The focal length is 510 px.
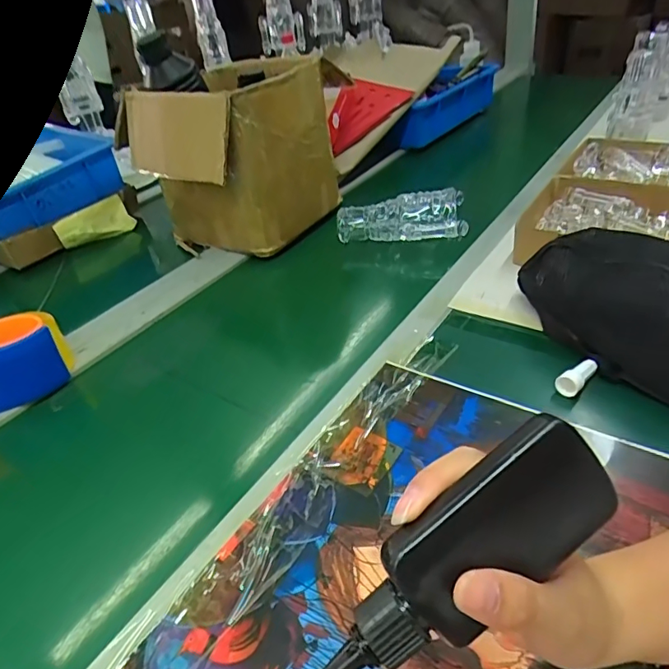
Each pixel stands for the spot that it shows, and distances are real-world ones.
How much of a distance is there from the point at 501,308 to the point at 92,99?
996 millimetres

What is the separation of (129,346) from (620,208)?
70.8cm

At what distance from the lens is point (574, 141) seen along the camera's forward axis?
987 millimetres

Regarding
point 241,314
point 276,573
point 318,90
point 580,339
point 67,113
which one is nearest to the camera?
point 276,573

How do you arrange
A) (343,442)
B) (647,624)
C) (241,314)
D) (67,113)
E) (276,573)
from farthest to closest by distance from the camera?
(67,113) > (241,314) > (343,442) > (276,573) > (647,624)

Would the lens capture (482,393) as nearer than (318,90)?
Yes

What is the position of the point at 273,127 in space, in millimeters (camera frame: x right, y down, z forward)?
(-85, -287, 701)

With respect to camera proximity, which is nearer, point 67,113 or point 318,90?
point 318,90

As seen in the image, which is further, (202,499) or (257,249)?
(202,499)

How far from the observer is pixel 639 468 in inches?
15.87

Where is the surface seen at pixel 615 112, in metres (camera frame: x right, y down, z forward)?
(0.486, -0.384, 0.870)

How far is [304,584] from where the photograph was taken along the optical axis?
1.175 feet

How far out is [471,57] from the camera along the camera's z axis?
1351 millimetres

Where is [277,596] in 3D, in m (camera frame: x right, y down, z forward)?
(-0.039, 0.182, 0.353)

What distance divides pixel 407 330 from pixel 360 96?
65.3 centimetres

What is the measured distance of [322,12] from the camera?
1693mm

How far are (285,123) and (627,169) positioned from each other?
21.64 inches

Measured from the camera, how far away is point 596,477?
0.672 feet

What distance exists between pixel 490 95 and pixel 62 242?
1.026m

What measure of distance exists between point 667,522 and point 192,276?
655 millimetres

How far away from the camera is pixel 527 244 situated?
2.115 ft

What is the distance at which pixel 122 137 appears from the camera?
78.5 centimetres

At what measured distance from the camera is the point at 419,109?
105.1 centimetres
